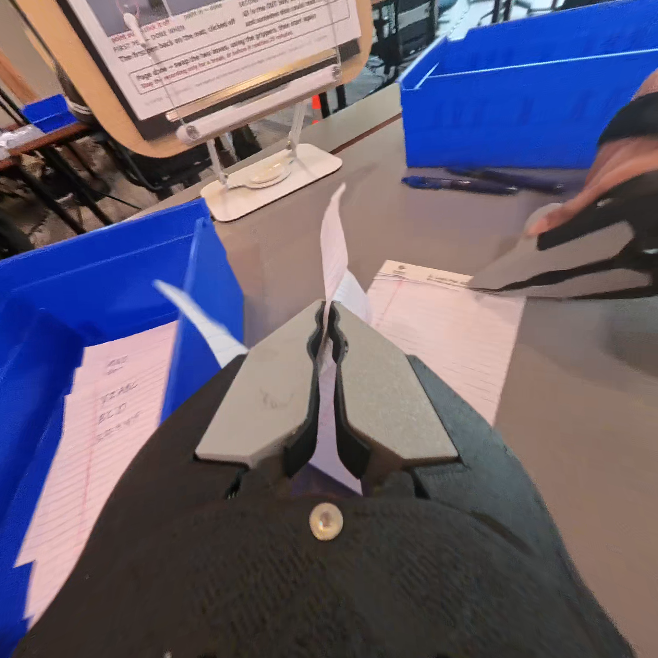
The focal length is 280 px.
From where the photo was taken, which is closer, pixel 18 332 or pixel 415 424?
pixel 415 424

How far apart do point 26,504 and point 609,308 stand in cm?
46.5

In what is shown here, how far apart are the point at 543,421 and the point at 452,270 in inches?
5.87

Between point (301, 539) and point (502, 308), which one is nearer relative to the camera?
point (301, 539)

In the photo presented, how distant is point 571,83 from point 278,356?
15.32 inches

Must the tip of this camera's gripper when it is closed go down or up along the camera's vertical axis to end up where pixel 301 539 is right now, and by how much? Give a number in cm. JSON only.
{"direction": "down", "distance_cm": 5.1}

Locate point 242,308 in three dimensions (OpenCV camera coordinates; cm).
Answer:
(-9.2, -2.2, 29.1)

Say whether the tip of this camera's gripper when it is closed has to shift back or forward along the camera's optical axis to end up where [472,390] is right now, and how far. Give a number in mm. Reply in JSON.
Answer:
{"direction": "forward", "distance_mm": 42}

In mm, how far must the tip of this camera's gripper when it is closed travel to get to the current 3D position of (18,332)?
299

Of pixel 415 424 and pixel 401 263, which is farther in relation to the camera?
pixel 401 263

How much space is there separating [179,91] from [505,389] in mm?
420

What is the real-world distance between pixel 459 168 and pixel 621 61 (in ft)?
0.488

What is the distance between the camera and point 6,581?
179 mm

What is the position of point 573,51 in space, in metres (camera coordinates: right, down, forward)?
(0.330, -0.374, 0.372)

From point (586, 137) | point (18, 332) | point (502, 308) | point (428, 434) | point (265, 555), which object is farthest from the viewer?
point (586, 137)

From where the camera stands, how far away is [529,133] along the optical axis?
1.018ft

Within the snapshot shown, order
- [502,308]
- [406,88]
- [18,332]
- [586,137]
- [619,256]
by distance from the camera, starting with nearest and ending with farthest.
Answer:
[619,256]
[502,308]
[18,332]
[586,137]
[406,88]

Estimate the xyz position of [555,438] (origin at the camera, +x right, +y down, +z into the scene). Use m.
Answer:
(0.138, 0.067, 0.168)

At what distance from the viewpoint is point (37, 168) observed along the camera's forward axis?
2.909 meters

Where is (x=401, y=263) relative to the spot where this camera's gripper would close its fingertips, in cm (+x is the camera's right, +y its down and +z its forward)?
(7.6, -5.4, 13.5)

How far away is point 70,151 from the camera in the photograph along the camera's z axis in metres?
3.238

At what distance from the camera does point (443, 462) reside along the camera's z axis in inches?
2.51

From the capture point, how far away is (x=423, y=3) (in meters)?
2.233

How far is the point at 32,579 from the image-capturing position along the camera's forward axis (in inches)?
6.96

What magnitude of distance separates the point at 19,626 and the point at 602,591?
1.040ft

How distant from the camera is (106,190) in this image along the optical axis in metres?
2.889

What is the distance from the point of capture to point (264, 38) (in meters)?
0.304
